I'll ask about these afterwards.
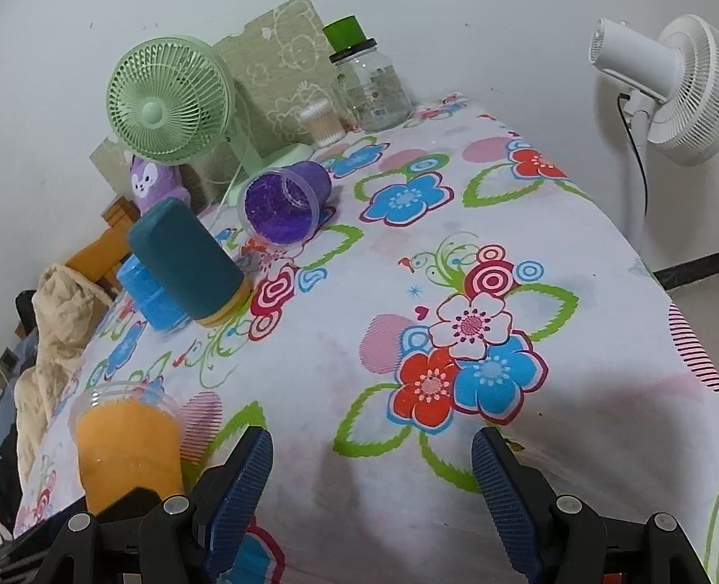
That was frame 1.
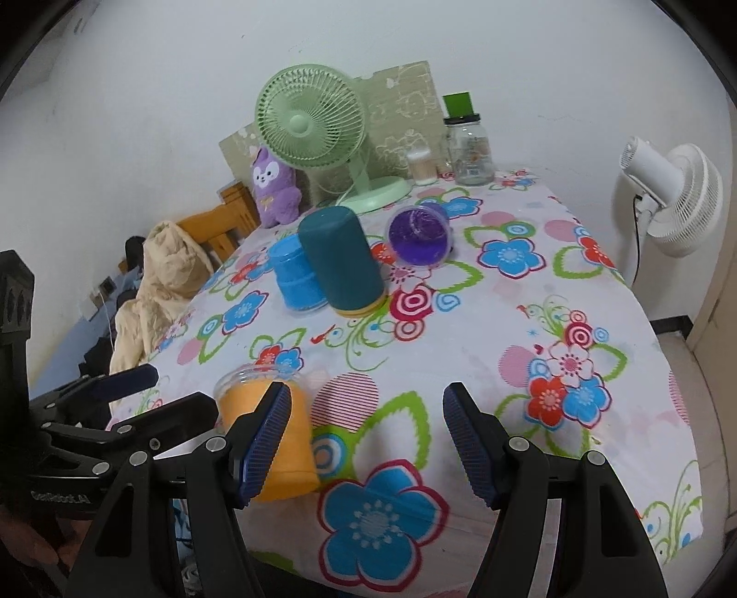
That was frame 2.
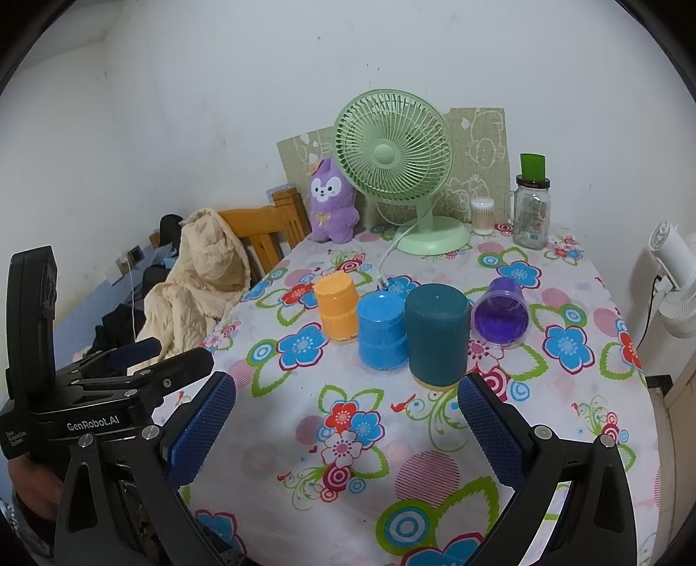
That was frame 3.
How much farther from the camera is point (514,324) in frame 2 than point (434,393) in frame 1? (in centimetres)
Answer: 7.5
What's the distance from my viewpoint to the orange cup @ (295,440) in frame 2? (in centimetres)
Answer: 16.6
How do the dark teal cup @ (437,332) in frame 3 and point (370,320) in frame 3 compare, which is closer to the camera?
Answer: dark teal cup @ (437,332) in frame 3
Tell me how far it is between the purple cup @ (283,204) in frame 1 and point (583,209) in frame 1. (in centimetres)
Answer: 28.5
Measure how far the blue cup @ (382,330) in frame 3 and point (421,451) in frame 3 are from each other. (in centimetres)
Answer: 13.3
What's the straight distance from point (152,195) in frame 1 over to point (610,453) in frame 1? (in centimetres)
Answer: 77.7
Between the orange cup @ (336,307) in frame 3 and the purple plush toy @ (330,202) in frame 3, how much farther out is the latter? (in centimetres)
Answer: 27.6
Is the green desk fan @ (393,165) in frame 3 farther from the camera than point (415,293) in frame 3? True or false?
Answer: True
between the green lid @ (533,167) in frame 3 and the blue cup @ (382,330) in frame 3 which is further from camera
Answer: green lid
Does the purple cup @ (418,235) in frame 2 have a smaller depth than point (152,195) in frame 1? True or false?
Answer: True
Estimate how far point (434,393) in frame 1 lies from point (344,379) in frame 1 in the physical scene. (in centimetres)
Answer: 5.1
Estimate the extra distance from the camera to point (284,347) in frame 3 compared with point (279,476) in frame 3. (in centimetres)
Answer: 17.0
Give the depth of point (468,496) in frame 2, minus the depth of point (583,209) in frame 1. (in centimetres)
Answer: -5.3
